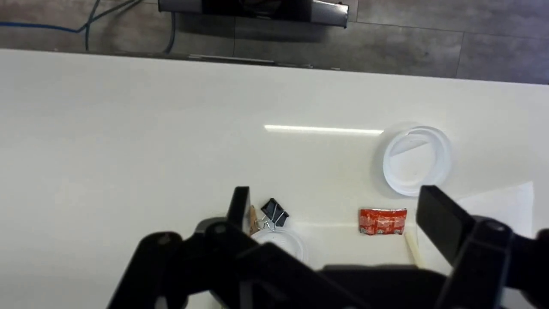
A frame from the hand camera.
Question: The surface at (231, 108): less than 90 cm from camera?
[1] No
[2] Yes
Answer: [2]

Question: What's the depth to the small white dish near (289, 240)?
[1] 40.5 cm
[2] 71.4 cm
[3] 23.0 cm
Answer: [1]

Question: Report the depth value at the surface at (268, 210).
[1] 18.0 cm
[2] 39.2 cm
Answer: [2]

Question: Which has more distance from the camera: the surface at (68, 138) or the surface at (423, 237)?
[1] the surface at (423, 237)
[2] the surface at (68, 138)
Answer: [1]

